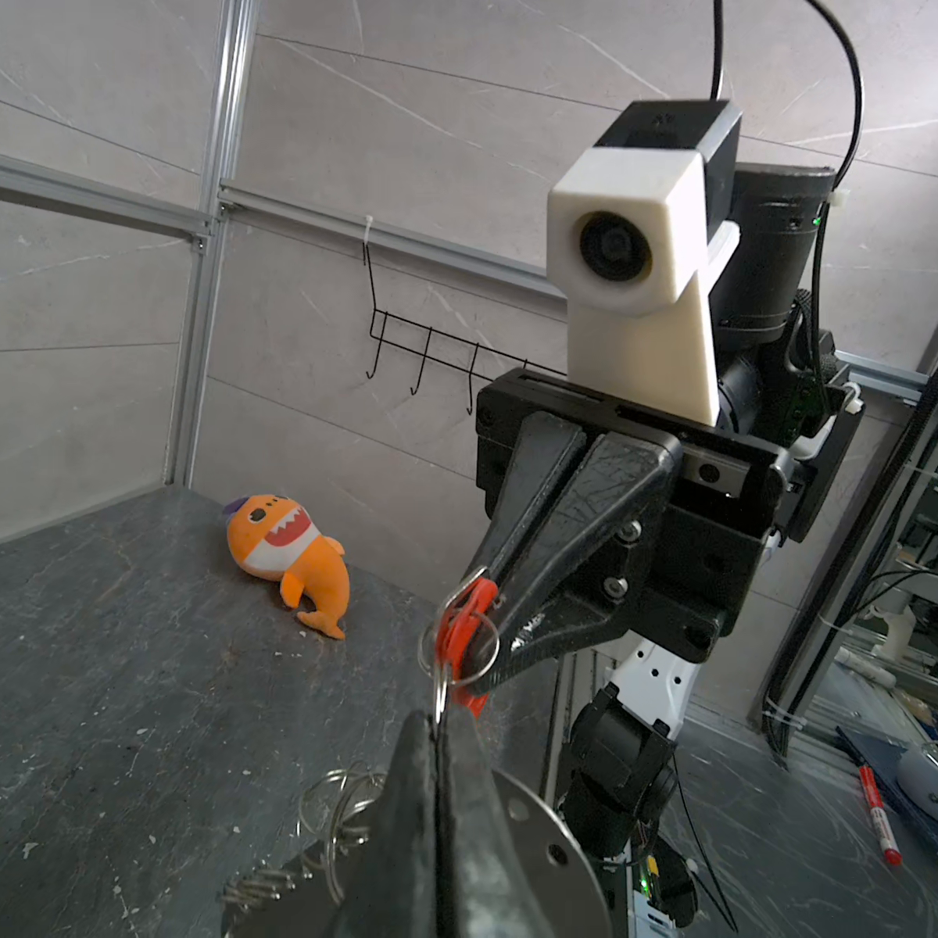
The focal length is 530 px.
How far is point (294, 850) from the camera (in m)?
0.43
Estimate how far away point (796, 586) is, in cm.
70.2
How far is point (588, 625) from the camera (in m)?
0.16
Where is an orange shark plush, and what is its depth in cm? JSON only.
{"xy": [276, 542], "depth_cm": 70.5}
